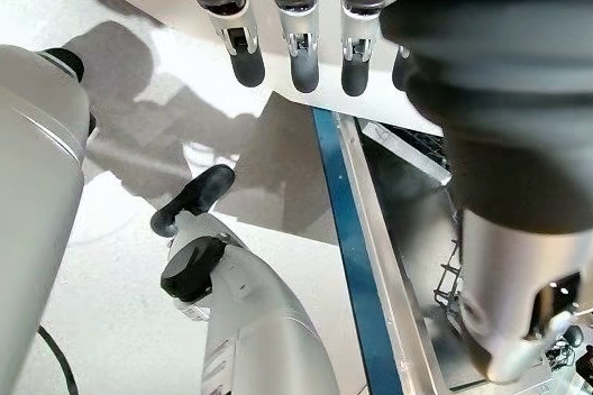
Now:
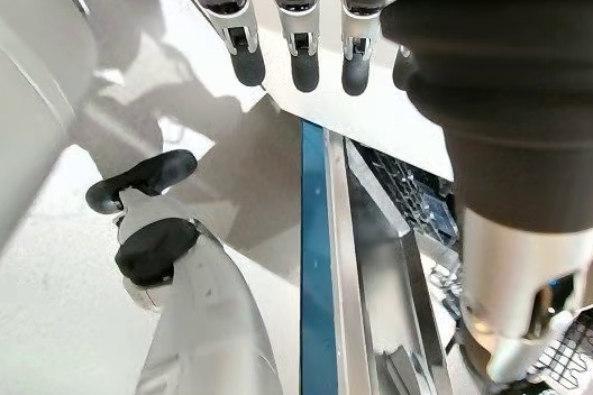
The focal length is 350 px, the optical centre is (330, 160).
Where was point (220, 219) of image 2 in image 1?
[270, 213]
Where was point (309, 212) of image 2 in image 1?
[336, 197]
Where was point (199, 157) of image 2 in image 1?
[233, 167]
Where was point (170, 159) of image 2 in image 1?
[210, 177]
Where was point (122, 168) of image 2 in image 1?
[171, 196]
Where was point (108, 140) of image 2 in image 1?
[150, 175]
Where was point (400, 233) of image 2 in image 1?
[443, 182]
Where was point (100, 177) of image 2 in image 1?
[154, 209]
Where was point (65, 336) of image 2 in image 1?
[176, 341]
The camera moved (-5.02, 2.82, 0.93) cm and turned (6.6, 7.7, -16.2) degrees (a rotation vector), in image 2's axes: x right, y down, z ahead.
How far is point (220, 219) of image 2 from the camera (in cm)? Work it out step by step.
In image 1: (270, 213)
Lens distortion: small
With the camera's turn undone = (270, 213) rotated by (-6.6, -7.7, 16.2) degrees = (200, 230)
Parallax in x = 200 - 220 = -20 px
Pixels from centre = 200 - 330 = -130 px
Depth = (focal length * move right - pixels from centre * move ahead) / parallax = (350 * (-5.02) - (-130) * 0.93) / (-20) = (-1757 - (-120.9)) / (-20) = -1636.1 / (-20) = 81.8 cm
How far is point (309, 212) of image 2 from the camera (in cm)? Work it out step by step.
In image 1: (336, 197)
Lens distortion: small
With the camera's turn undone = (336, 197) rotated by (-6.6, -7.7, 16.2) degrees = (272, 232)
Parallax in x = 272 - 309 = -37 px
Pixels from centre = 272 - 330 = -58 px
Depth = (focal length * move right - pixels from centre * move ahead) / parallax = (350 * (-5.02) - (-58) * 0.93) / (-37) = (-1757 - (-53.94)) / (-37) = -1703.06 / (-37) = 46.0 cm
